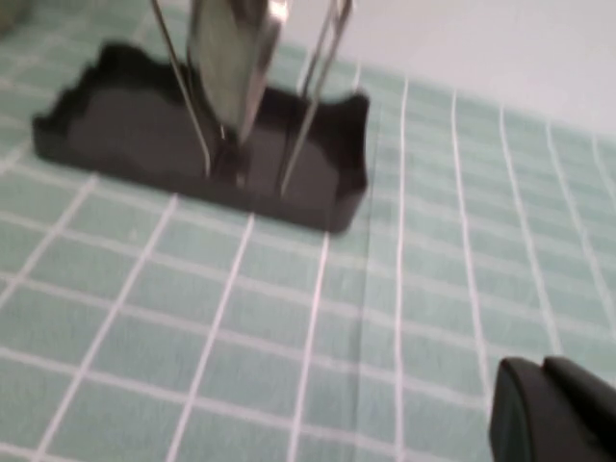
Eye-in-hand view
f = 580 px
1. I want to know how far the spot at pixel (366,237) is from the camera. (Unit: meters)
That's 0.369 meters.
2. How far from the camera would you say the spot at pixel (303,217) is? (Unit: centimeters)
It's 35.3 centimeters away.
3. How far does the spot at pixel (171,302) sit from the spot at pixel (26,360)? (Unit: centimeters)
Roughly 6.9 centimeters.
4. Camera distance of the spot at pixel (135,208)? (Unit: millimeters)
Approximately 334 millimeters.
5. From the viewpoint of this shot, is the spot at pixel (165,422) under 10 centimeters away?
no
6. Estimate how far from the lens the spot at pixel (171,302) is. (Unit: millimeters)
The depth is 292 millimeters.
